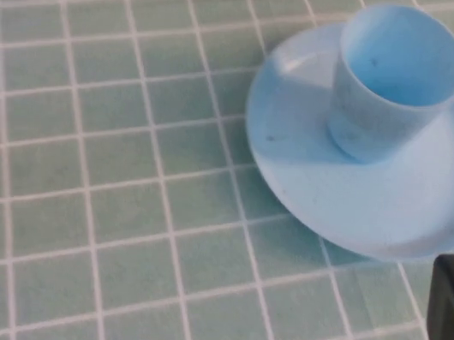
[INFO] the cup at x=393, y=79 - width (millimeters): 96
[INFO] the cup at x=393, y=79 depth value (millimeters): 363
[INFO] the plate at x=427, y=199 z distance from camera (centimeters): 35.9
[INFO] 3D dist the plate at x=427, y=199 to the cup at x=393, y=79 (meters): 0.087
